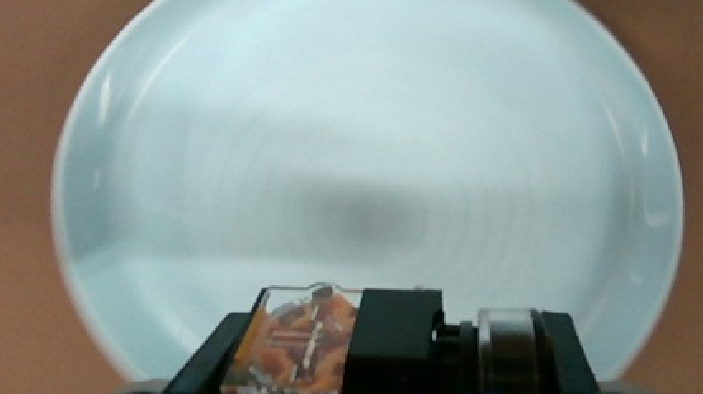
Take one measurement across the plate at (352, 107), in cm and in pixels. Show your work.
Real size ≈ 17.3 cm
Edges: (56, 154), (675, 154)
Size in the image = 675 - 56 = 619 px
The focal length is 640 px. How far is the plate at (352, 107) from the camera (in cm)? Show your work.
Depth = focal length × real size / size in the image = 640 × 17.3 / 619 = 17.9 cm
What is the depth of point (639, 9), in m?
0.186
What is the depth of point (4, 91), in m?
0.188
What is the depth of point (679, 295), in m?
0.226
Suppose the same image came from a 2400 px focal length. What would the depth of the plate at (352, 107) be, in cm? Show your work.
Depth = focal length × real size / size in the image = 2400 × 17.3 / 619 = 67.1 cm
